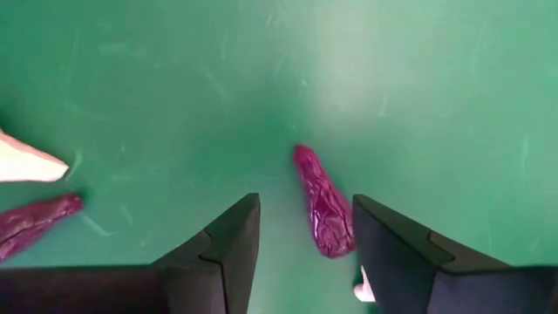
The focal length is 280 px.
Q1. What's the left-right separation from the fingertips to the slim purple eggplant seen at 28,221?
A1. left by 127mm

